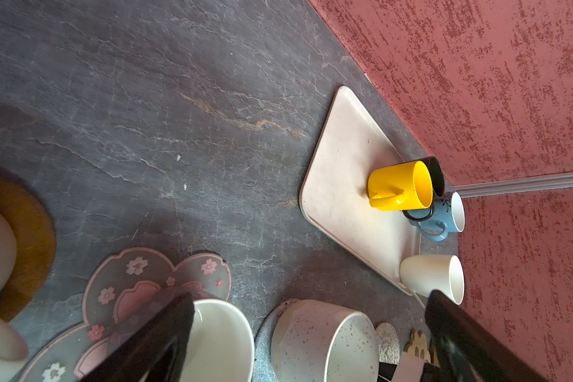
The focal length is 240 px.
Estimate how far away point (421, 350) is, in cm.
51.3
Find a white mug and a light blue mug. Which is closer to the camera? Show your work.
White mug: at (428, 273), depth ≈ 45.9 cm
Light blue mug: at (439, 220), depth ≈ 51.0 cm
Comparison: 45.9 < 51.0
Closer to the camera: white mug
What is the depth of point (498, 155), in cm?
72.2
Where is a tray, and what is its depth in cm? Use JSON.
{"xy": [355, 149], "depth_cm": 47.2}
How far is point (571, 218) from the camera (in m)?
0.694
